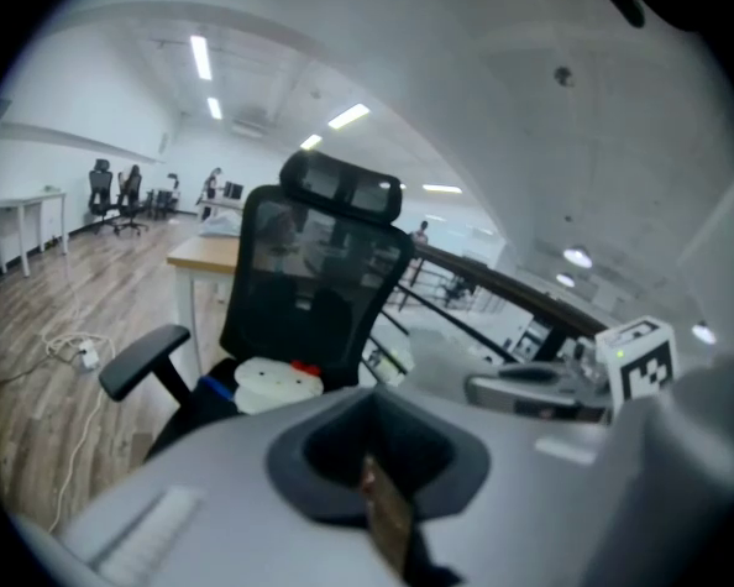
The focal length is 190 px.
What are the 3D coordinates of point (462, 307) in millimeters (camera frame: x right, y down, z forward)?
(2432, 343, 4392)

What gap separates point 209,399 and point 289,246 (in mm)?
482

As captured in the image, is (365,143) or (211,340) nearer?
(211,340)

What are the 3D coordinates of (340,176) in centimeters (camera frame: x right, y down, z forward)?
(-8.1, -35.5, 50.4)

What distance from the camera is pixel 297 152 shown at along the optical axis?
1.406ft

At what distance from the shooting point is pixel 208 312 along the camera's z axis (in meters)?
1.265

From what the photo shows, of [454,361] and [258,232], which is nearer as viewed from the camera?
[454,361]

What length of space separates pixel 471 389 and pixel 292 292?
0.484 meters

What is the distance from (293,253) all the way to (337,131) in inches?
198.58

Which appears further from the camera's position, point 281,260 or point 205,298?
point 205,298

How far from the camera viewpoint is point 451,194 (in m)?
4.691

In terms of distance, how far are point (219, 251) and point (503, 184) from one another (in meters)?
3.709

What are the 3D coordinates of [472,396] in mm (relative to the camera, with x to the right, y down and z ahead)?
(108, 105, 160)

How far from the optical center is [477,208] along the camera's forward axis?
4327mm

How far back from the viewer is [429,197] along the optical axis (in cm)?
517.2

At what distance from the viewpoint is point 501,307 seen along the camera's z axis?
5302 millimetres

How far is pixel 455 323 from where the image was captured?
67.9cm

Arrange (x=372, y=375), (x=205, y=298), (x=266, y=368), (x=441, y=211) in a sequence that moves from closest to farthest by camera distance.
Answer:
(x=266, y=368), (x=372, y=375), (x=205, y=298), (x=441, y=211)

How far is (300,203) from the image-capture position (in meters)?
0.493

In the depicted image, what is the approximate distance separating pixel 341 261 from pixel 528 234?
619.3 cm

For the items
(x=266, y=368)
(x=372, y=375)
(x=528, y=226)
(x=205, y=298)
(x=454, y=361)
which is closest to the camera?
(x=454, y=361)

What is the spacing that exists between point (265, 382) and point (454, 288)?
14.406 ft

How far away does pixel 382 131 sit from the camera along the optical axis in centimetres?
323.0
